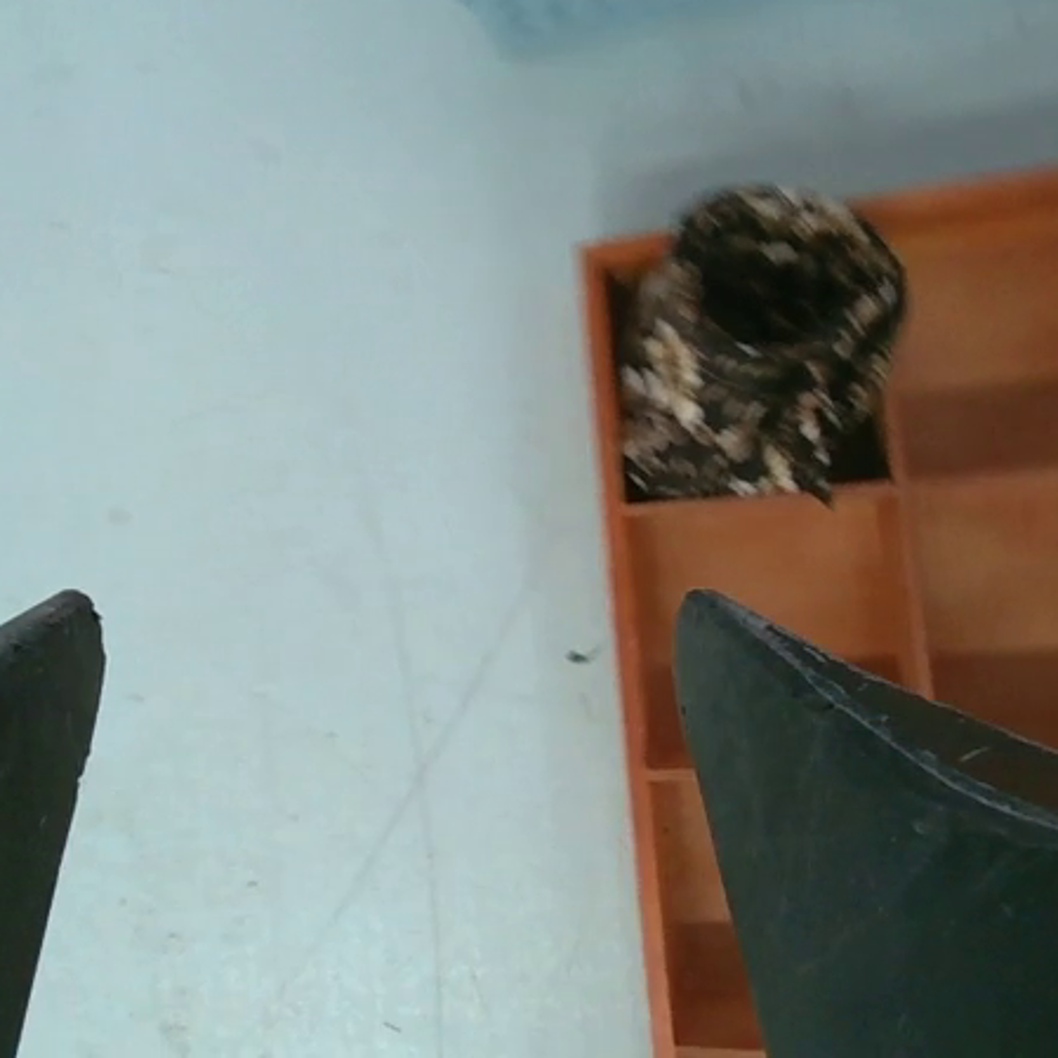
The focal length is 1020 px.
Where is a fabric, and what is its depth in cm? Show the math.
Pixel: (814, 279)
Endpoints: (757, 492), (761, 186)
Apparent size = sqrt((761 - 757)**2 + (492 - 186)**2) = 306 px
True size ~ 9.2 cm
Depth = focal length * true size / apparent size = 1020 * 9.2 / 306 = 30.7 cm
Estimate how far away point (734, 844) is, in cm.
12.4
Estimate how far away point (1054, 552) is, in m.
0.327
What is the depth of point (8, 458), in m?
0.457
